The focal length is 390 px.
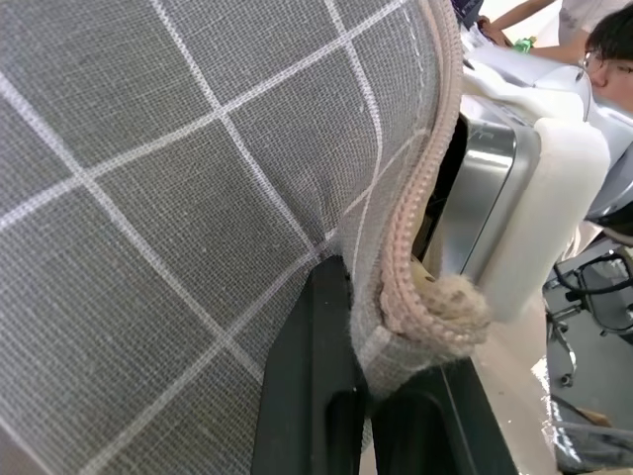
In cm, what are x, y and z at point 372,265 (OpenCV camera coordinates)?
(0.9, 0.4, 6.1)

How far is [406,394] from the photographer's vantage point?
58mm

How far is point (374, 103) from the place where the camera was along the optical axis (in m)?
0.090

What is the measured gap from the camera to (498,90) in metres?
0.123

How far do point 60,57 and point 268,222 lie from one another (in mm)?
51

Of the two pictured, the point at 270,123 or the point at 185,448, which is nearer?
the point at 185,448

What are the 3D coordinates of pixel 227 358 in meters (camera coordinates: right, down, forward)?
(-0.018, 0.024, 0.079)

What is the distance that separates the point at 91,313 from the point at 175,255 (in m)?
0.018

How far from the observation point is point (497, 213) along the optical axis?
7.3 centimetres

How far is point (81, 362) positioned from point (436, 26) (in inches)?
3.62

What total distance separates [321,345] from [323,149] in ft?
0.168

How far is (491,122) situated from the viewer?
0.242 ft

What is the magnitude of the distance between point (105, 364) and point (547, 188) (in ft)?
0.270

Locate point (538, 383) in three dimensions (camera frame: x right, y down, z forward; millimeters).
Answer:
(135, 87, 234)

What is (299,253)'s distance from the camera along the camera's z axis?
0.094 meters

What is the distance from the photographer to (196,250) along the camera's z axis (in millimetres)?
81

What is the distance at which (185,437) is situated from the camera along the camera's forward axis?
71 mm

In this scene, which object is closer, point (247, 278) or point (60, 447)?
point (60, 447)

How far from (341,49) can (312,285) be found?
5.6 centimetres

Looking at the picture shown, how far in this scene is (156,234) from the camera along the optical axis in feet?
0.248
